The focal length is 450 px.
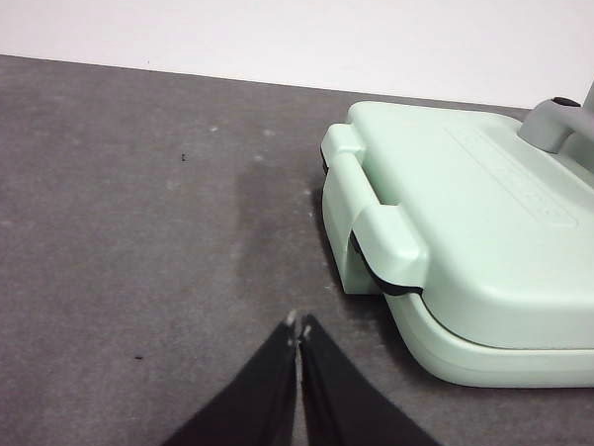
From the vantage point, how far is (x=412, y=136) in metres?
0.336

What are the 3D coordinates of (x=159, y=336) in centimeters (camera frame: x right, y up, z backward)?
(-7.9, -6.5, -25.9)

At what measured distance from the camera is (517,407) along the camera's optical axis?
0.254m

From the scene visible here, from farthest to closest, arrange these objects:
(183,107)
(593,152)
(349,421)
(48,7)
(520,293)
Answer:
(48,7), (183,107), (593,152), (520,293), (349,421)

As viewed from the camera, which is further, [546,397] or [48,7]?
[48,7]

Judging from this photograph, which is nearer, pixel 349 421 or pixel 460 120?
pixel 349 421

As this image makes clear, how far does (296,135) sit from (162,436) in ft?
1.242

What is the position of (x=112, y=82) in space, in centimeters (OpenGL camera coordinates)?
(-24.3, 18.5, -59.6)

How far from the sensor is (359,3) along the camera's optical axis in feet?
2.141

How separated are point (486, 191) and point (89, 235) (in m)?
0.271

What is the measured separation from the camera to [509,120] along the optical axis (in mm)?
403

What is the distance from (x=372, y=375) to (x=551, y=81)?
0.707m

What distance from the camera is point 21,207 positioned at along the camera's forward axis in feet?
1.120

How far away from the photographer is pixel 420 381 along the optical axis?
0.260 meters

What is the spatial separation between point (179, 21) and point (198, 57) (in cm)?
5.3

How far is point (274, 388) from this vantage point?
8.2 centimetres

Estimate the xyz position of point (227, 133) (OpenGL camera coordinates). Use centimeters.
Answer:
(-7.8, 10.0, -50.6)

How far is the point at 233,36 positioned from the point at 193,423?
65.6 centimetres

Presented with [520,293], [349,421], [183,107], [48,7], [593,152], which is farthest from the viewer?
[48,7]

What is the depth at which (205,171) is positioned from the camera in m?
0.426

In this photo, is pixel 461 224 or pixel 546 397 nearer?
pixel 461 224

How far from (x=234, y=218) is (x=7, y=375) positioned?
0.189 m

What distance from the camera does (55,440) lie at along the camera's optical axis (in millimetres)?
203
